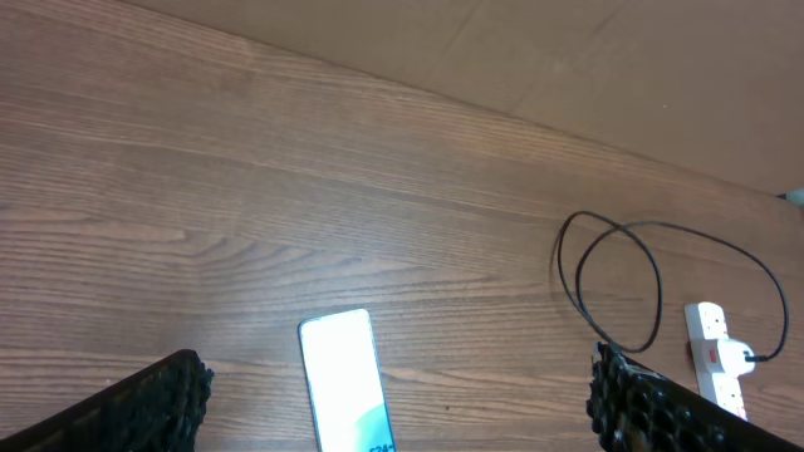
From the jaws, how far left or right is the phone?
6.3 centimetres to the left
